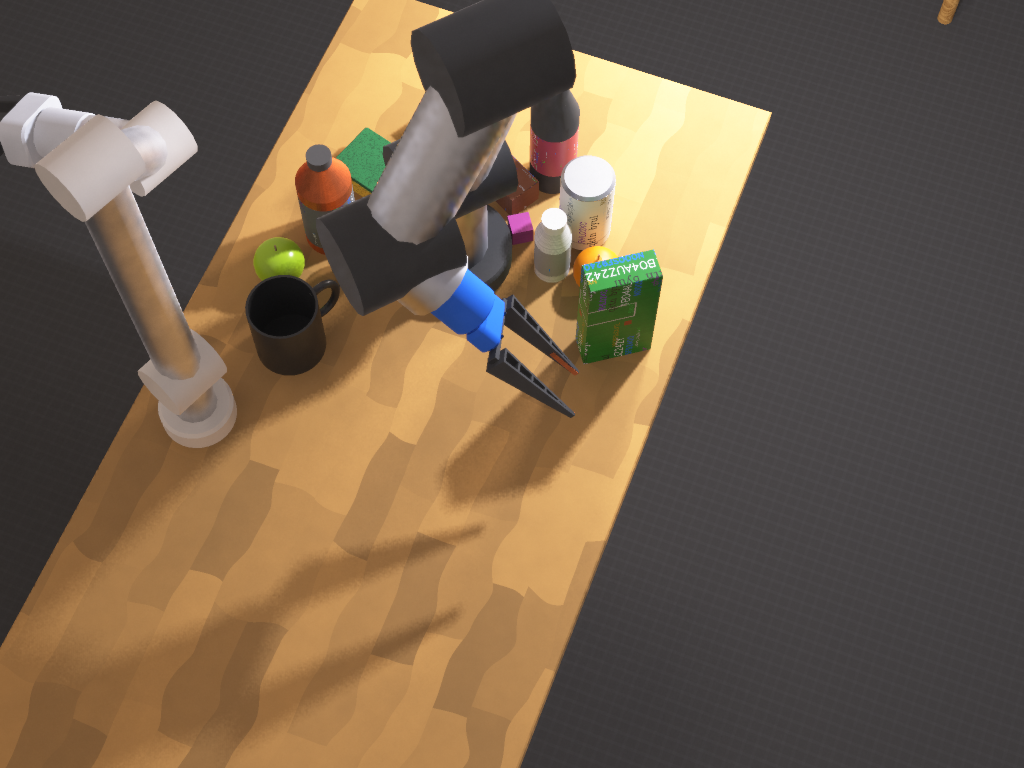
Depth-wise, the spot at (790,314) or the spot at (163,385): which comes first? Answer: The spot at (163,385).
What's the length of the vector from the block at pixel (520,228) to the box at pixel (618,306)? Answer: Approx. 0.23 m.
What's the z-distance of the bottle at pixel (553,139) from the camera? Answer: Approx. 1.97 m.
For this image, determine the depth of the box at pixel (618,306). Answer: Approx. 1.86 m.
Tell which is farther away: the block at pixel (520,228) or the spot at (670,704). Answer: The spot at (670,704).
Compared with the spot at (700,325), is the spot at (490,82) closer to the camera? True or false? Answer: True.
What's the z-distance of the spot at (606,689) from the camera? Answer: Approx. 2.55 m.
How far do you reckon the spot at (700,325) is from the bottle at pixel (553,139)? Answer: Approx. 0.93 m.
